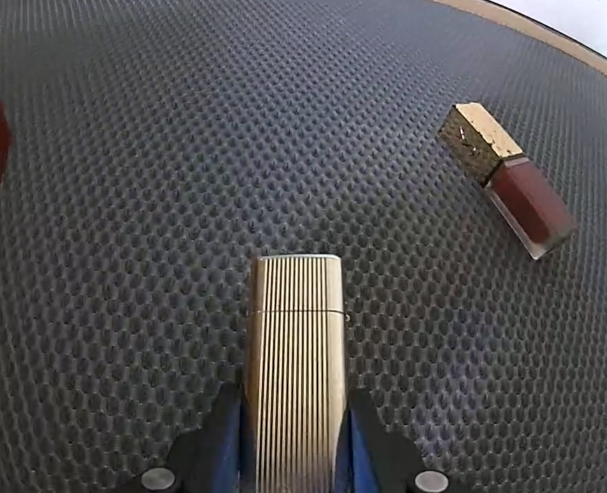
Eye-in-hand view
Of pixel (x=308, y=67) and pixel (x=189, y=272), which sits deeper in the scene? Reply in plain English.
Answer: Depth comparison of pixel (x=308, y=67) and pixel (x=189, y=272): the farther is pixel (x=308, y=67).
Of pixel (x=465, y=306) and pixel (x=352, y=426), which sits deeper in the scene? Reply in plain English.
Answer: Depth comparison of pixel (x=465, y=306) and pixel (x=352, y=426): the farther is pixel (x=465, y=306).
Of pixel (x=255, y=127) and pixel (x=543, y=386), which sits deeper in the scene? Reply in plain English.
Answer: Depth comparison of pixel (x=255, y=127) and pixel (x=543, y=386): the farther is pixel (x=255, y=127).
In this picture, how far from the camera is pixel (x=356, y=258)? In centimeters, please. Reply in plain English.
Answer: Pixel (x=356, y=258) sits 16.5 cm from the camera.
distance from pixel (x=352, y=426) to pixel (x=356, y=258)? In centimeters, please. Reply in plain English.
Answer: The distance from pixel (x=352, y=426) to pixel (x=356, y=258) is 8.1 cm.
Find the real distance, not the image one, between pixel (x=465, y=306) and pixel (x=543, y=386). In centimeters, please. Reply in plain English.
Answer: A string stretched from pixel (x=465, y=306) to pixel (x=543, y=386) would measure 4.8 cm.
